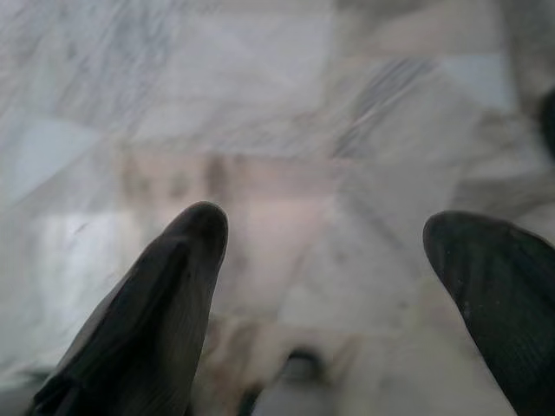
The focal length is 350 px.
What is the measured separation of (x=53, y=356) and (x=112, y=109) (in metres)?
0.517

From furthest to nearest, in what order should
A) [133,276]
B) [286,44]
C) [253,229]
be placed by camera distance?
1. [286,44]
2. [253,229]
3. [133,276]

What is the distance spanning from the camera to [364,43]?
0.777 meters

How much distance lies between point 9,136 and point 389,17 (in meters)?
0.919

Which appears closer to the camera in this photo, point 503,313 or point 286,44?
point 503,313

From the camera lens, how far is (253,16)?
80.6 centimetres

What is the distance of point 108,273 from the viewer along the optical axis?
2.242 feet

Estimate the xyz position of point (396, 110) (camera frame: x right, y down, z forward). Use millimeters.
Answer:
(241, -197, 725)

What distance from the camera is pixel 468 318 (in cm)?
8.0

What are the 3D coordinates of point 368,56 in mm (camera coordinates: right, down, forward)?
(192, -327, 765)

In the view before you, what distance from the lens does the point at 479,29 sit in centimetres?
81.2

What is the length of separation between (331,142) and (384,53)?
0.263 meters

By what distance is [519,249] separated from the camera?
0.230 feet

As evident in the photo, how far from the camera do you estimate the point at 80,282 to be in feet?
2.261

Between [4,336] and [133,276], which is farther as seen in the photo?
[4,336]

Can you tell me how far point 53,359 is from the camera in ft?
2.190

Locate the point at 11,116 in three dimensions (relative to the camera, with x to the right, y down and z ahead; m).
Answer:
(-0.628, -0.209, 0.813)

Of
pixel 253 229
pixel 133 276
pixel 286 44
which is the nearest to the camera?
pixel 133 276

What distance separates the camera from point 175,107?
75.7cm

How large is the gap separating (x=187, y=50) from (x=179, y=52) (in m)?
0.020

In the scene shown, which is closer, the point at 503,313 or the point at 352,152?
the point at 503,313

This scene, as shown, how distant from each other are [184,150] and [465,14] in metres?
0.719

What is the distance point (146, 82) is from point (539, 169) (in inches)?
34.87
